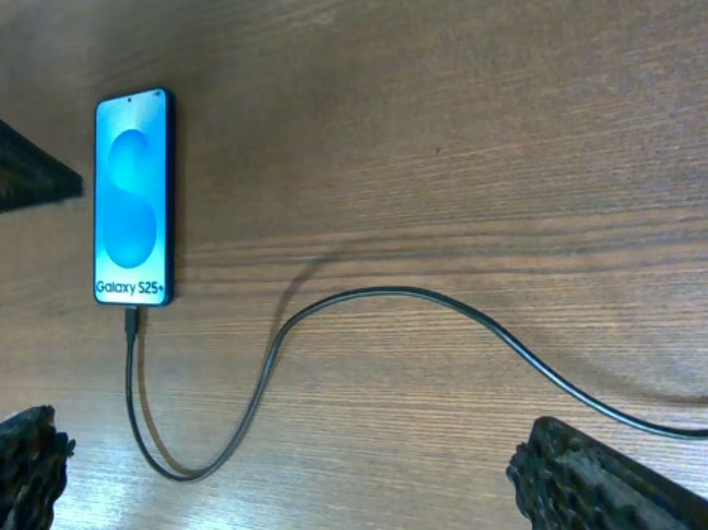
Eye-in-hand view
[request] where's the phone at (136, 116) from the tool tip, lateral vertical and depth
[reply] 12.2cm left; 1.7cm up; 30.1cm forward
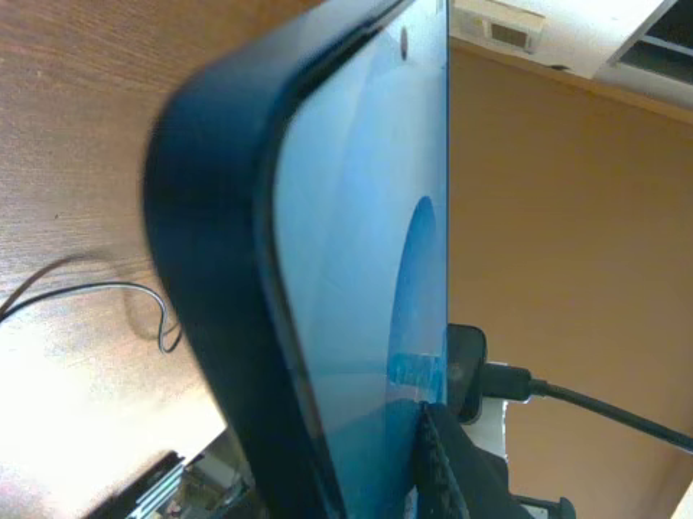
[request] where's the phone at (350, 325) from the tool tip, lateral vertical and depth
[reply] 0.5cm left; 3.3cm up; 1.3cm back
